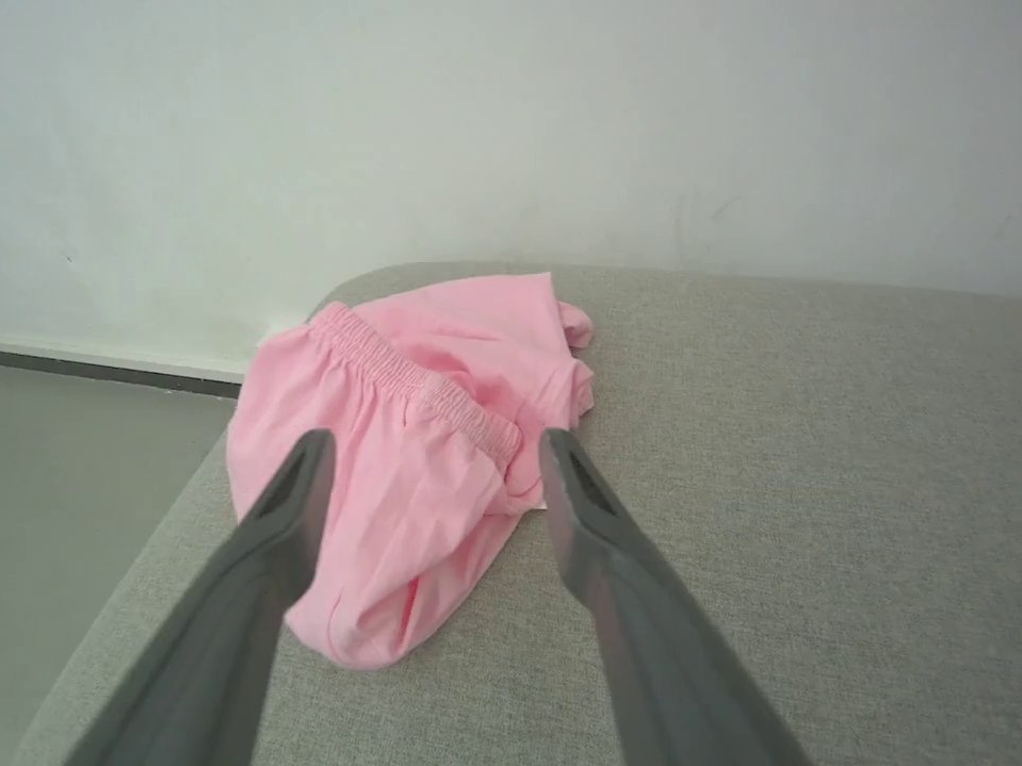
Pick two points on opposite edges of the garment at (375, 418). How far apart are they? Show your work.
Actual size ≈ 13.9 cm
Opposite edges: (272, 337), (514, 527)
Size in pixels = √((514 − 272)² + (527 − 337)²) = 308 px
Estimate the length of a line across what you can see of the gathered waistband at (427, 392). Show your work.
Actual size ≈ 11.0 cm
Opposite edges: (317, 315), (514, 453)
Size in pixels = √((514 − 317)² + (453 − 315)²) = 241 px
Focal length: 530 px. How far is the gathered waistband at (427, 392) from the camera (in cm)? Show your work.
Distance = focal length × actual size ÷ size in pixels = 530 × 11.0 ÷ 241 = 24.2 cm
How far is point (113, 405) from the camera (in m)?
0.925
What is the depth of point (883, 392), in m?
0.281
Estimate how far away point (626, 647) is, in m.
0.065
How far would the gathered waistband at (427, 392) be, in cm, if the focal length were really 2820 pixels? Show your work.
Distance = focal length × actual size ÷ size in pixels = 2820 × 11.0 ÷ 241 = 128.7 cm
